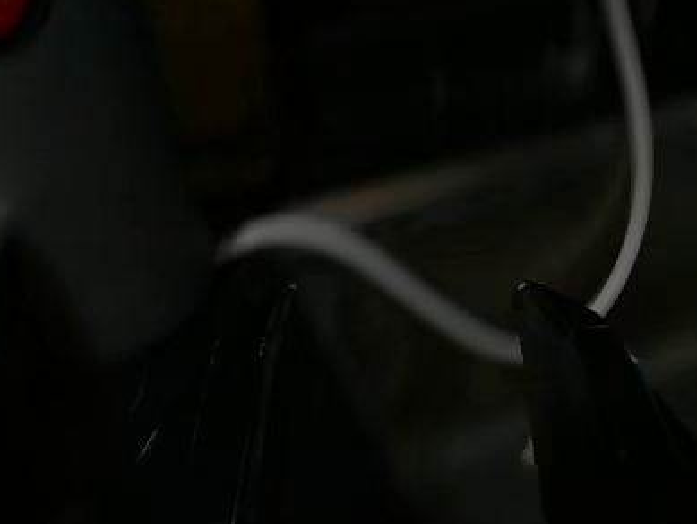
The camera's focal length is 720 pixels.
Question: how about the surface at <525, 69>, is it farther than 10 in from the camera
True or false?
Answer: true

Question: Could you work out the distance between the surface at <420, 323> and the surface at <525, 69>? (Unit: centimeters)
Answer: 20.3 cm

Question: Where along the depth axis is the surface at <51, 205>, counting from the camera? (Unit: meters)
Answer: 0.264 m

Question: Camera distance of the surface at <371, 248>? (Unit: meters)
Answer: 0.415 m

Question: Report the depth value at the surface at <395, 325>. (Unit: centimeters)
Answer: 42.1 cm

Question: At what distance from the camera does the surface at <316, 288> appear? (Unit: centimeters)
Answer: 38.7 cm

